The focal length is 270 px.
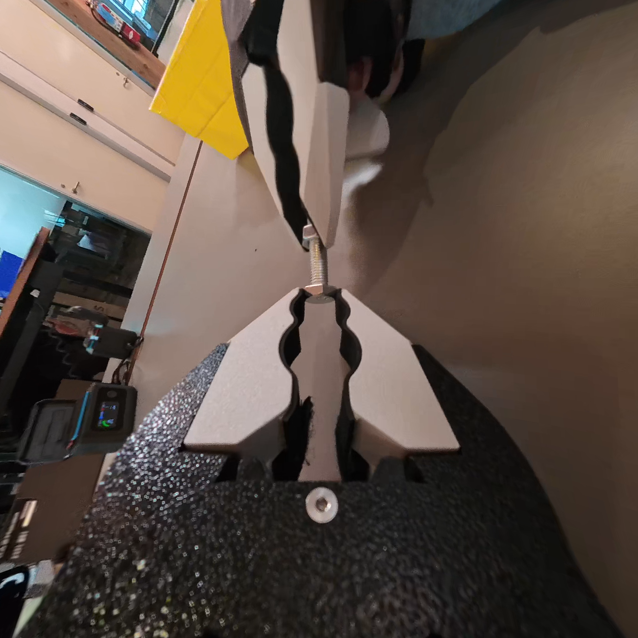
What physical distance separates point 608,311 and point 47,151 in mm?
4696

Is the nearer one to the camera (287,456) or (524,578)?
(524,578)

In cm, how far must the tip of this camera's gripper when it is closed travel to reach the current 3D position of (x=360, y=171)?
10.1

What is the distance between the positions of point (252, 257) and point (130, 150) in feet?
15.29

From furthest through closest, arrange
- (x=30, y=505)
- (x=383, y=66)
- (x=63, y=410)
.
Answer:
(x=30, y=505) → (x=63, y=410) → (x=383, y=66)

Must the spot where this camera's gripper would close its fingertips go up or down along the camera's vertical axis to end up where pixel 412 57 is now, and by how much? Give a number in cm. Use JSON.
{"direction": "up", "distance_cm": 14.4}

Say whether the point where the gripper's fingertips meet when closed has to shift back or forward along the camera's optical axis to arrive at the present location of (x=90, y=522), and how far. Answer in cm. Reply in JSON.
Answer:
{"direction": "back", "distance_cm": 10.2}

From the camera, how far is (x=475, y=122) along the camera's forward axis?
0.459 ft

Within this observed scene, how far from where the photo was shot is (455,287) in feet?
0.40

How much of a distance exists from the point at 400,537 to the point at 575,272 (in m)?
0.11

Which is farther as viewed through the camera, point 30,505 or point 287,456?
point 30,505

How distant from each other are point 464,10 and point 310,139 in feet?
0.36

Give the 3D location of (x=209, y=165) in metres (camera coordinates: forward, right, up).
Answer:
(0.463, -0.190, 0.265)

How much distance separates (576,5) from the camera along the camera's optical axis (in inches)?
4.80

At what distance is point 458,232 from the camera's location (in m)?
0.13

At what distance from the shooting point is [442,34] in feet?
0.48

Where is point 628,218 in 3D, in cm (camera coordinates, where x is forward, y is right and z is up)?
(9.0, 10.4, 3.4)

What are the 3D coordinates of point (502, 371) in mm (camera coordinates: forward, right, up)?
(101, 69, -20)

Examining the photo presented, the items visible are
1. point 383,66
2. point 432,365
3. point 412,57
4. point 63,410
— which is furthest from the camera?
point 63,410

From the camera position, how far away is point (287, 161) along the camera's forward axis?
0.483ft

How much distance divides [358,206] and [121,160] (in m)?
4.76

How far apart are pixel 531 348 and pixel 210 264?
1.053ft

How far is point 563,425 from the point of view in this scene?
0.281 feet

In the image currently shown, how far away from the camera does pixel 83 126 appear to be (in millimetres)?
3254

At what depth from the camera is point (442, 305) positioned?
0.12 m

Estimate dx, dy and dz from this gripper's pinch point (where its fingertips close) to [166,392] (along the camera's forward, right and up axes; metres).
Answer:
(0.148, -0.170, -0.098)

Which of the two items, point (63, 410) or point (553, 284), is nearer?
point (553, 284)
